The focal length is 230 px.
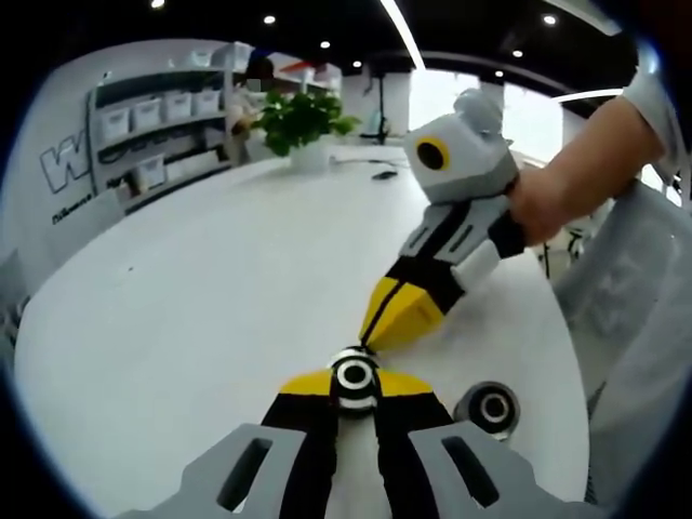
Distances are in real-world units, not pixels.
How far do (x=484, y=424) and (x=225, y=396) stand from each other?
0.160m

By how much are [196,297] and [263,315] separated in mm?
90

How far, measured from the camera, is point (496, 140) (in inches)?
4.78

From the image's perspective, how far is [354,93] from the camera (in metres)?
3.716

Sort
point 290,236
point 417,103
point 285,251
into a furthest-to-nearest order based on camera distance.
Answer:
point 417,103 > point 290,236 > point 285,251

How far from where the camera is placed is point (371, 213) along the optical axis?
0.374m

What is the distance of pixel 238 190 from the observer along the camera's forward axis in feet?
1.884

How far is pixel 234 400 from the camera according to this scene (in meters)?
0.118

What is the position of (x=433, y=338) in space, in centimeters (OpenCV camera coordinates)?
(6.3, 5.6, 16.3)

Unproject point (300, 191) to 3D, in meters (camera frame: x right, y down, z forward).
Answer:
(-0.119, -0.170, 0.502)

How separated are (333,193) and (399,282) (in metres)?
0.382

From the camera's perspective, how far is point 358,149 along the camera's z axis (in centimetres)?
131.9

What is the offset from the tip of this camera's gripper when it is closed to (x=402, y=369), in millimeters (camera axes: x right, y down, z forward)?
(31, 12, 27)

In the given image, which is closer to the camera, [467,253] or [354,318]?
[467,253]

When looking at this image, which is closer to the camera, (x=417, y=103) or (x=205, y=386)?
(x=205, y=386)

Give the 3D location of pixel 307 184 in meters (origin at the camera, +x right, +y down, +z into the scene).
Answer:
(-0.115, -0.212, 0.566)

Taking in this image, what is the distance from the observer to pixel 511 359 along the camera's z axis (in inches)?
5.37

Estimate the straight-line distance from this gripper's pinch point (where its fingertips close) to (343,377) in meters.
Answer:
0.011

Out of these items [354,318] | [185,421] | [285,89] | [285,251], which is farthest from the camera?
[285,89]

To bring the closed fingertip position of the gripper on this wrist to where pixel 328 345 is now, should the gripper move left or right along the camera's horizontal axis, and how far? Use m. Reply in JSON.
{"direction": "left", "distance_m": 0.021}

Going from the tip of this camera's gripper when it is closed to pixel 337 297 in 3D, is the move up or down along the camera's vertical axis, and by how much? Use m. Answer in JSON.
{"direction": "up", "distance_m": 0.030}

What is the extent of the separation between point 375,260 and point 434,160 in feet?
0.435

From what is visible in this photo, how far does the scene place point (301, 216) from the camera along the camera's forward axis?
36.9 centimetres

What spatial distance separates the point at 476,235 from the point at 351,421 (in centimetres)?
13.3

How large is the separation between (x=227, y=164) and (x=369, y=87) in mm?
1685

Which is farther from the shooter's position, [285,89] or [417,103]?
[417,103]

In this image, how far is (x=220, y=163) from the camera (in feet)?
6.678
